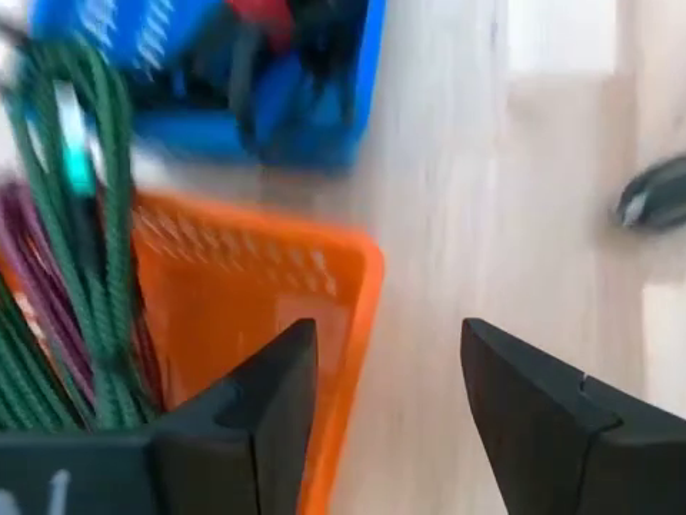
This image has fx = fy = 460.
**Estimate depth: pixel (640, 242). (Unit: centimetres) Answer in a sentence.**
In this image, the depth of pixel (640, 242) is roughly 16.0 centimetres.

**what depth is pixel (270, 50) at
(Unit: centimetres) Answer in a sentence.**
Measured from the camera, pixel (270, 50) is 16.6 centimetres away.

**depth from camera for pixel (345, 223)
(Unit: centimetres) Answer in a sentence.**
The depth of pixel (345, 223) is 17.8 centimetres.

